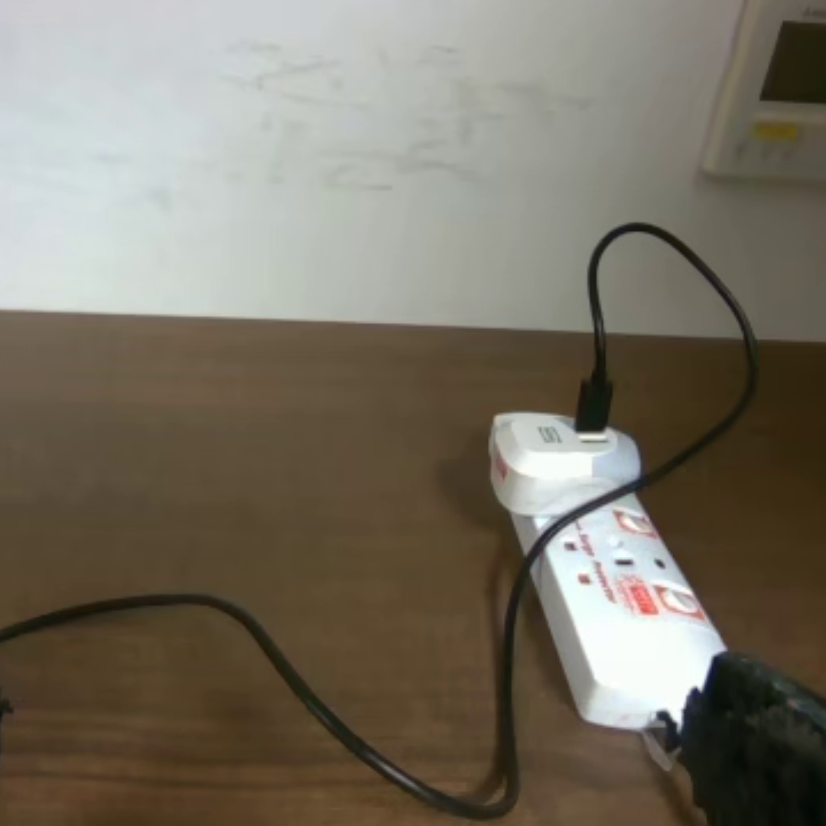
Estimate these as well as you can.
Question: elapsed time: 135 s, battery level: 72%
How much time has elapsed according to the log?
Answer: The elapsed time is 135 seconds.

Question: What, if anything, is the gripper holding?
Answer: Nothing that can be seen

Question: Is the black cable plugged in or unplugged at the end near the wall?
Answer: Plugged in

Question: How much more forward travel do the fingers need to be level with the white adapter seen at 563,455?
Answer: 9.7 inches forward.

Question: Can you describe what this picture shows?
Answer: A white power strip with a white adapter and a black cable plugged into it sits on a brown wooden surface against a pale, scuffed wall.

